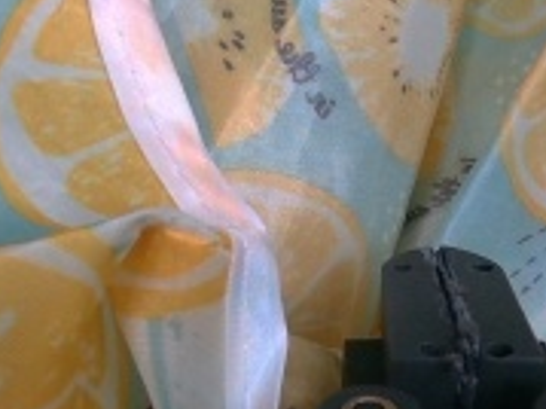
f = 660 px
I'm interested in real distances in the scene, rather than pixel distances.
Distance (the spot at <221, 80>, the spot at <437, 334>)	0.077m.
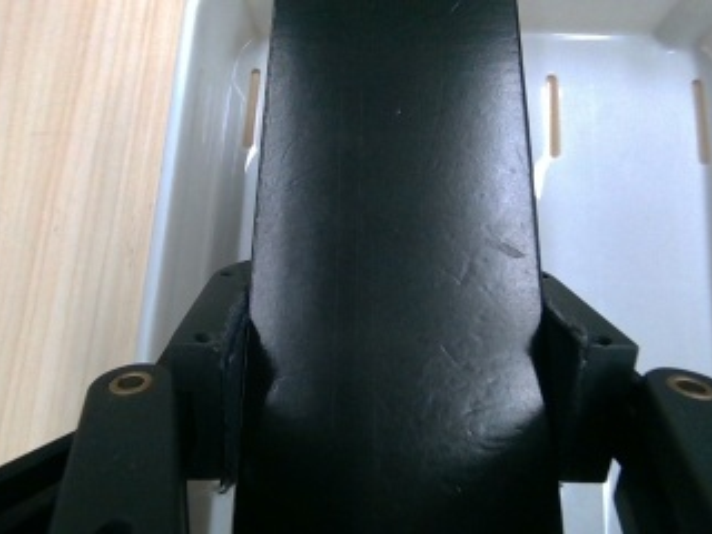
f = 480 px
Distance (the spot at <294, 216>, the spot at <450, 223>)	0.029m.
